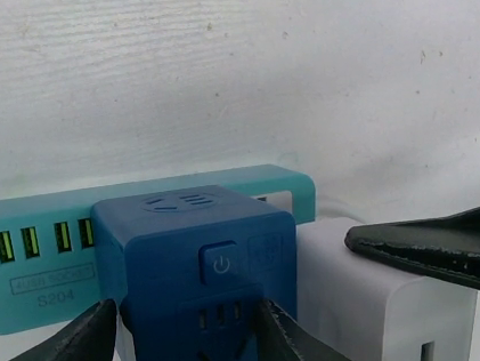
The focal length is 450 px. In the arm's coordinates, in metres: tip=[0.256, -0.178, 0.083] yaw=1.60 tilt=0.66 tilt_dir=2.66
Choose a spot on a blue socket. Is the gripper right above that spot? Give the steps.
Blue socket: at (197, 283)
Where the gripper would land: (185, 303)
Gap right in the picture ≈ 0.000 m
Gap up in the picture ≈ 0.011 m
Picture right, in the arm's axes = (cos(yaw), sin(yaw)) = (cos(1.60), sin(1.60)) = (-0.029, 1.000)
Picture up, in the arm's axes = (-sin(yaw), cos(yaw)) = (-1.000, -0.029)
Move = gap right × picture right + gap up × picture up = 0.000 × (-0.029, 1.000) + 0.011 × (-1.000, -0.029) = (-0.011, 0.000) m
Goal = tip + move = (0.256, -0.178) + (-0.011, 0.000) = (0.245, -0.178) m
Length of the move = √((-0.011)² + 0.000²) = 0.011 m
Lined up (within 0.02 m)? 0.011 < 0.02, so yes
